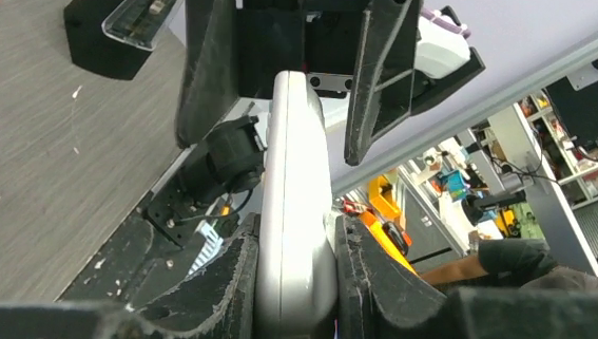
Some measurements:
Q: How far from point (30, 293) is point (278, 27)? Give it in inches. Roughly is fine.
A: 14 inches
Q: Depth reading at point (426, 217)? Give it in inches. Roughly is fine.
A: 57 inches
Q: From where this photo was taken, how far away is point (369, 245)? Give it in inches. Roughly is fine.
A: 4 inches
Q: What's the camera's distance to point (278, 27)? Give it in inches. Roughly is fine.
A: 10 inches
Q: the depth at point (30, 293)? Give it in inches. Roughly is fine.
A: 17 inches
